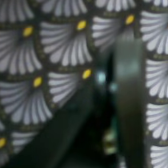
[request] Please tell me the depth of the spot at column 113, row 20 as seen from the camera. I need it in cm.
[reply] 17.5cm
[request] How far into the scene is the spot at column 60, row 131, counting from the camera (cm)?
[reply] 8.1cm
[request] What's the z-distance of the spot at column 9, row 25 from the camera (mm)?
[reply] 172mm
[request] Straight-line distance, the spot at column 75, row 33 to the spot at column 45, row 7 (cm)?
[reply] 2.0cm
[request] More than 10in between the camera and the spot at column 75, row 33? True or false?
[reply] false
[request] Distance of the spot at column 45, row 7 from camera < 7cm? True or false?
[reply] false
